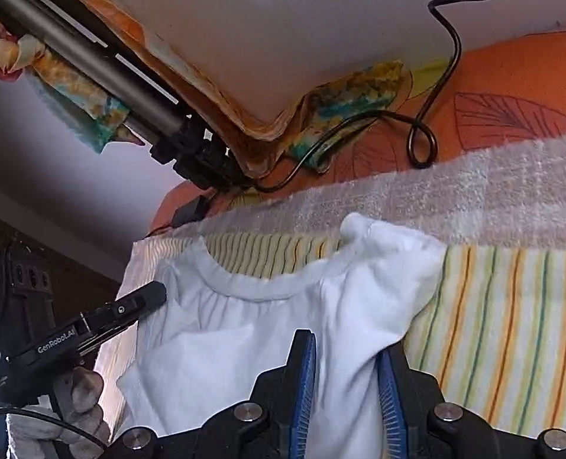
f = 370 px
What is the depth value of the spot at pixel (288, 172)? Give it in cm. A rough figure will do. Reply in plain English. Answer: From the viewpoint of this photo, the spot at pixel (288, 172) is 24 cm away.
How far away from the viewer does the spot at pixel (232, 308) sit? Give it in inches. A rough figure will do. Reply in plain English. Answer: From the viewpoint of this photo, the spot at pixel (232, 308) is 8 in away.
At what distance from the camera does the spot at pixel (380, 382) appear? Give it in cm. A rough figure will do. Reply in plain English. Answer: In this image, the depth of the spot at pixel (380, 382) is roughly 10 cm.
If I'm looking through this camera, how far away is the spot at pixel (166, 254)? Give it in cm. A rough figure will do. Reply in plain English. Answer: The camera is separated from the spot at pixel (166, 254) by 34 cm.
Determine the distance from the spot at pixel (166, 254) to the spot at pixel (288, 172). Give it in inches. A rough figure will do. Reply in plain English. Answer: distance from the spot at pixel (166, 254) to the spot at pixel (288, 172) is roughly 7 in
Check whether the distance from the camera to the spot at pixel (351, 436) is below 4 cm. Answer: no
